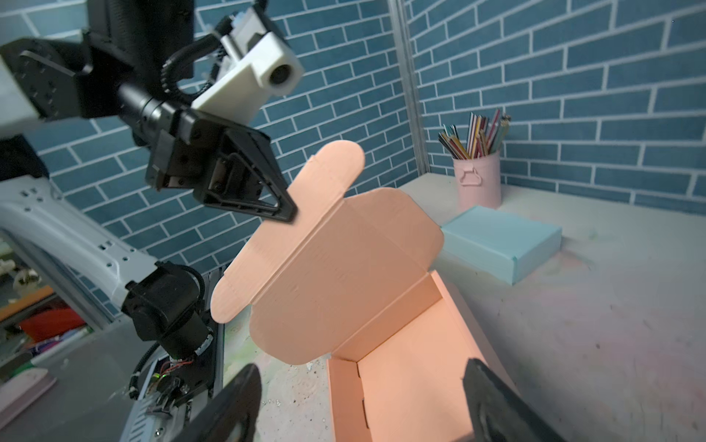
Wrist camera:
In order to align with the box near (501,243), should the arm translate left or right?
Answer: right
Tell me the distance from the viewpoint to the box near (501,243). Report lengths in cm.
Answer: 38.6 cm
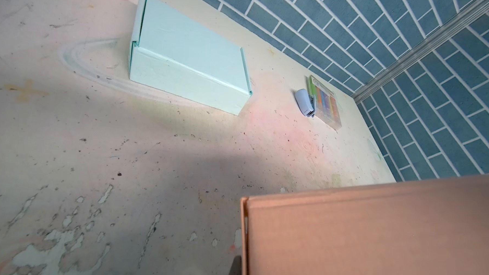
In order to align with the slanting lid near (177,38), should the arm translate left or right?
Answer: left
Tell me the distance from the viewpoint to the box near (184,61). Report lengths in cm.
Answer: 22.0 cm
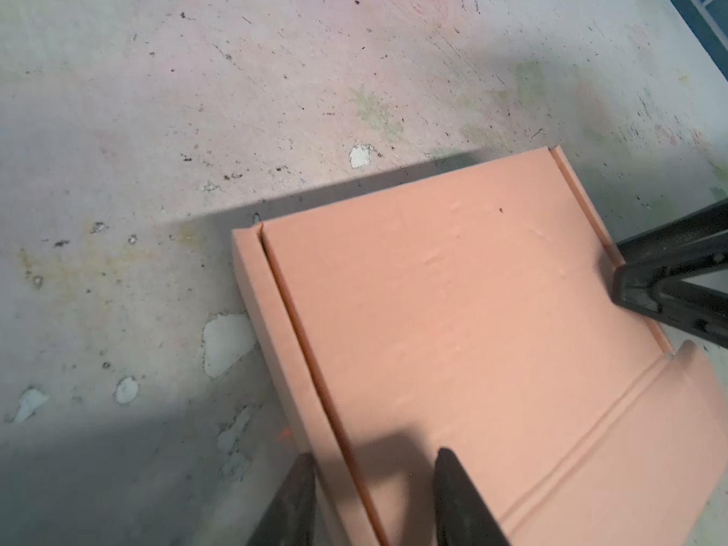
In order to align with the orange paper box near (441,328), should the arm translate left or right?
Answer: right
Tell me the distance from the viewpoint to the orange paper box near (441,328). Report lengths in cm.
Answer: 11.7 cm
